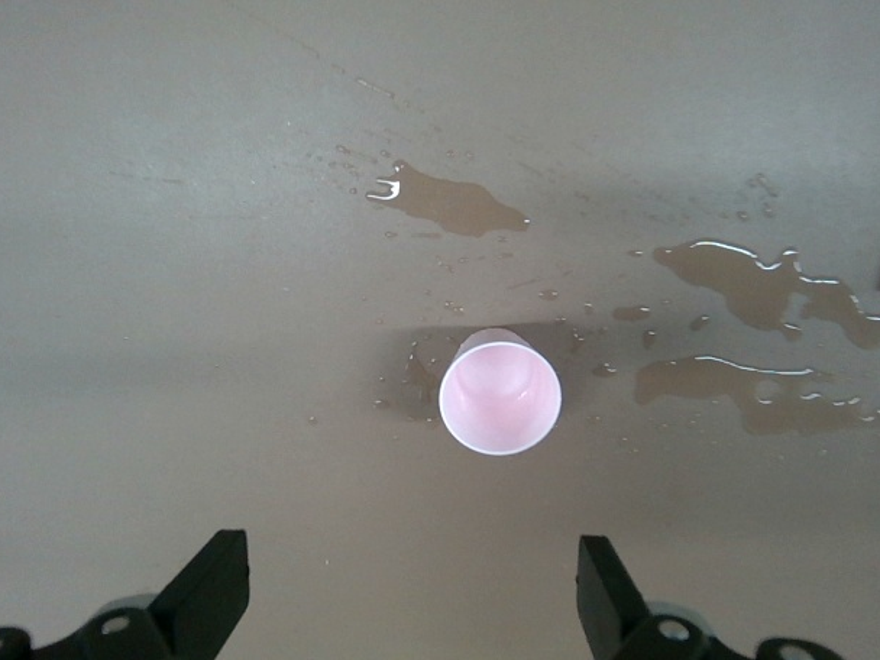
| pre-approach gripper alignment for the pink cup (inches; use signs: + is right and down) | +1.8, -0.4 |
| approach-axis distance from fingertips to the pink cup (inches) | 10.5 |
